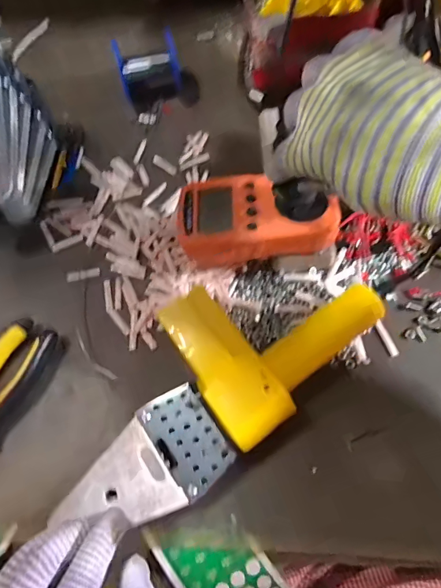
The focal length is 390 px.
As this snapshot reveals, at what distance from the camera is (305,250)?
32.3 centimetres

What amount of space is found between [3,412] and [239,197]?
0.251 meters

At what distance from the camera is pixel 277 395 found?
0.264m

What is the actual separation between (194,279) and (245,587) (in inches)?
9.19

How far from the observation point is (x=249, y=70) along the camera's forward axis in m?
0.471

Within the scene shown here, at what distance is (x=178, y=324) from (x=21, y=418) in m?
0.150

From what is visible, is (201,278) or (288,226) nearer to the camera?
(288,226)

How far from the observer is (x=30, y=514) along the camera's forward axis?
11.43 inches

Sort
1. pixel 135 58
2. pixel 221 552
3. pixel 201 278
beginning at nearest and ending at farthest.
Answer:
pixel 221 552, pixel 201 278, pixel 135 58

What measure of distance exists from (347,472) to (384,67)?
10.43 inches

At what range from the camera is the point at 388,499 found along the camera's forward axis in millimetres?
277

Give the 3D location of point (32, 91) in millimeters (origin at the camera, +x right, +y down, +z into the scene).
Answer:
(-185, -199, 385)

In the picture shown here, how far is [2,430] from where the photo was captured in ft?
0.990

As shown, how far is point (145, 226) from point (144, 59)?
195mm

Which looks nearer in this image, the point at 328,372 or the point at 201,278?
the point at 328,372

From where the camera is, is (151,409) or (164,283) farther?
(164,283)

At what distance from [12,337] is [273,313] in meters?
0.218

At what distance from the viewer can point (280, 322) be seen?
0.335 m

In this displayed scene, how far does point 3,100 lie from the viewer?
0.338 meters

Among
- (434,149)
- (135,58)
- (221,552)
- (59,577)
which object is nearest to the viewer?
(434,149)

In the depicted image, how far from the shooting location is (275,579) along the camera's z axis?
27.1 cm

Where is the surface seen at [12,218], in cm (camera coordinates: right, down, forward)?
(-20.7, -7.5, 39.0)

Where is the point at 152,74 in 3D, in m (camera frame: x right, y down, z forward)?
(-0.084, -0.268, 0.478)
